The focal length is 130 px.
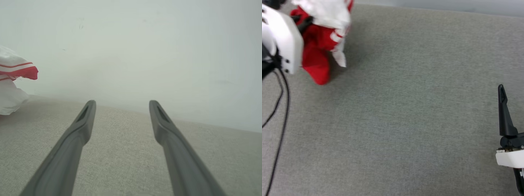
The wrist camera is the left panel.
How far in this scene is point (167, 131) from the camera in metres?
0.078

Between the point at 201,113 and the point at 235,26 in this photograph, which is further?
the point at 201,113

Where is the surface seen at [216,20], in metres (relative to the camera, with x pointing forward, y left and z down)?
(0.414, -0.264, -0.240)

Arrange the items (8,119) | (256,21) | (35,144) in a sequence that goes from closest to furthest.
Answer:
(35,144) → (8,119) → (256,21)

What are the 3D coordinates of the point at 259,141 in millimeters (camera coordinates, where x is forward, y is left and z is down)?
(308, -289, 98)

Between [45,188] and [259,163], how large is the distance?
1.114 ft

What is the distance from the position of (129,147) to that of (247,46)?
47.5cm

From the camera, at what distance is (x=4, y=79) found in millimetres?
290

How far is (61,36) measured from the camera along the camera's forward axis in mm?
568

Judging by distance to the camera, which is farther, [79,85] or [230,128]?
[79,85]

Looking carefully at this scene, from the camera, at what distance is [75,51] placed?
578 millimetres

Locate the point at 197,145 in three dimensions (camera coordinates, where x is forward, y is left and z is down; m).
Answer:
(0.277, -0.134, 0.097)

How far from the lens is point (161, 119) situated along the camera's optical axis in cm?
8.6

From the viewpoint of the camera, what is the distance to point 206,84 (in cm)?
49.8

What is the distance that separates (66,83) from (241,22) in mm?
731

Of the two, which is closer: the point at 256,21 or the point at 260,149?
the point at 260,149

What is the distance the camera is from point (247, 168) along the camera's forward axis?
9.14 inches

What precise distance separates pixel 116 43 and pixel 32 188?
1.745 ft

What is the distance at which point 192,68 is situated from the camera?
1.596 ft

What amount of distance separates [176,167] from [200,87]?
0.505 m

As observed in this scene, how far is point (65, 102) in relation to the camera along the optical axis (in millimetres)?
453

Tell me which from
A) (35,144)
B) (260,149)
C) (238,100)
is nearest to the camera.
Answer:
(35,144)

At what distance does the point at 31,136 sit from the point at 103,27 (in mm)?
445
